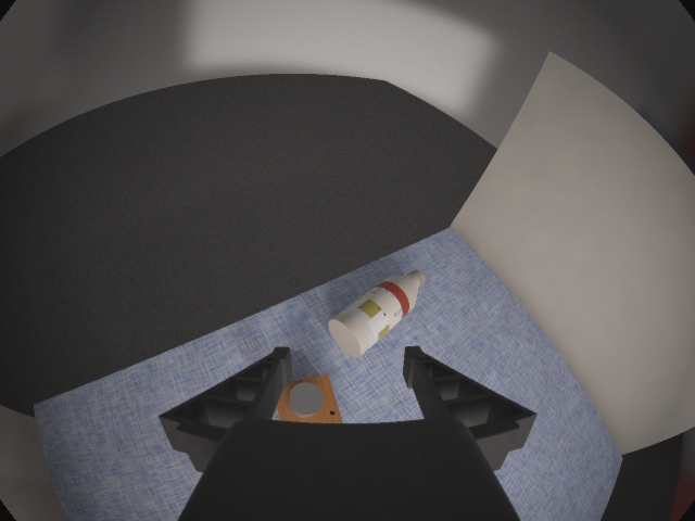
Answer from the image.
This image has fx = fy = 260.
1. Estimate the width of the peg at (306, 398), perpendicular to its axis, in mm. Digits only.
34
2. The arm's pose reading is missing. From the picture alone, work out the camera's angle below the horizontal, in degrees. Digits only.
49
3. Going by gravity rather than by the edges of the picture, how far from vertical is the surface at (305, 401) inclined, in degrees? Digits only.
90
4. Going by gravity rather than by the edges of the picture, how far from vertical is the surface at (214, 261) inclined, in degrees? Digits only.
90
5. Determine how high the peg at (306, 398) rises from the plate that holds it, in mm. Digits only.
42
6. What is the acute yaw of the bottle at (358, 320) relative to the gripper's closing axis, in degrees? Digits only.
43
